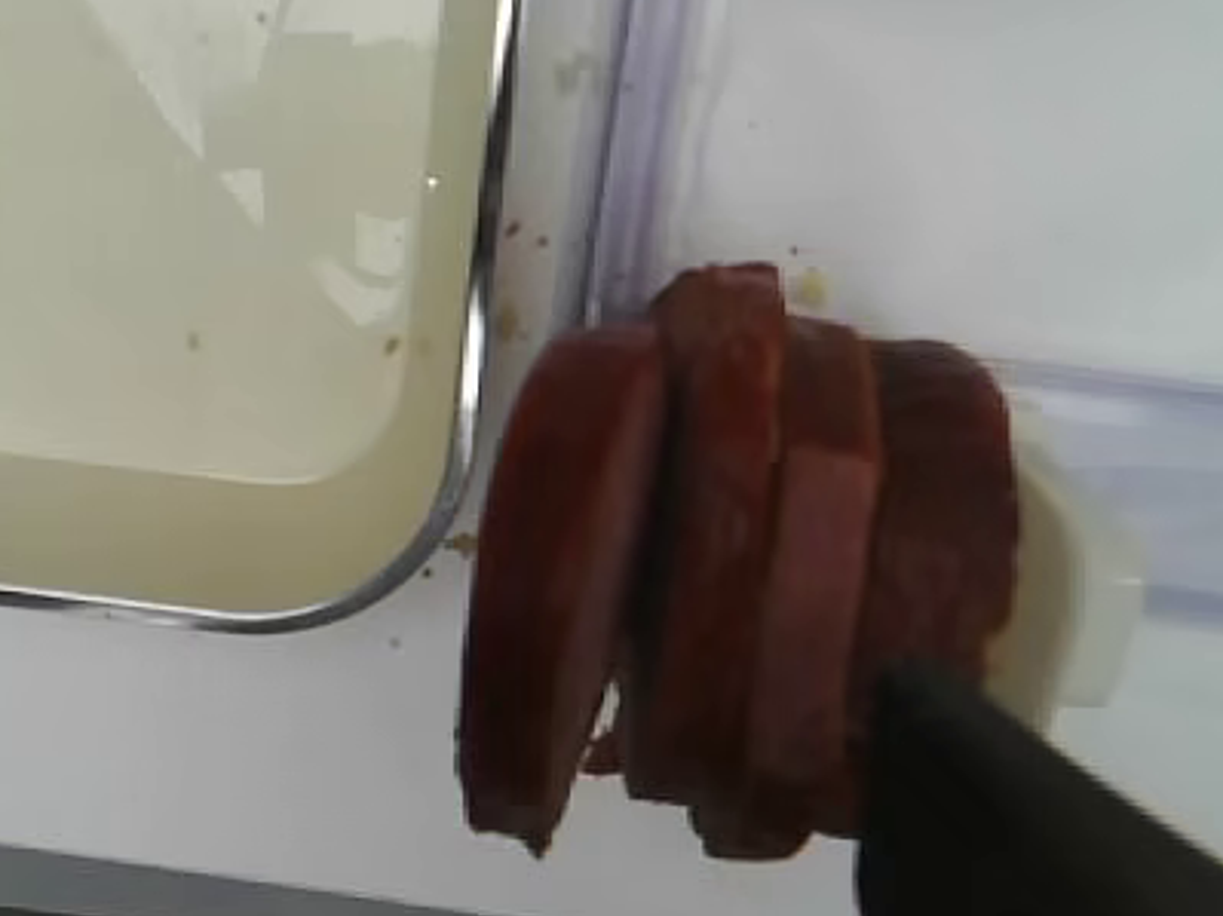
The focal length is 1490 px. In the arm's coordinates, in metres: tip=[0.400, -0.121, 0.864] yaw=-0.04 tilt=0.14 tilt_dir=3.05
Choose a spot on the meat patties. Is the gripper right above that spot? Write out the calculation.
Meat patties: at (746, 568)
Going straight down, the gripper lands at: (436, 663)
Error right in the picture ≈ 0.028 m
Error up in the picture ≈ 0.002 m
Picture right, in the arm's axes = (cos(yaw), sin(yaw)) = (cos(-0.04), sin(-0.04)) = (0.999, -0.040)
Picture up, in the arm's axes = (-sin(yaw), cos(yaw)) = (0.040, 0.999)
Move = error right × picture right + error up × picture up = 0.028 × (0.999, -0.040) + 0.002 × (0.040, 0.999) = (0.028, 0.001) m
Target = tip + move = (0.400, -0.121) + (0.028, 0.001) = (0.428, -0.120) m
Distance to move = √(0.028² + 0.001²) = 0.028 m
Lined up (within 0.02 m)? 0.028 ≥ 0.02, so no
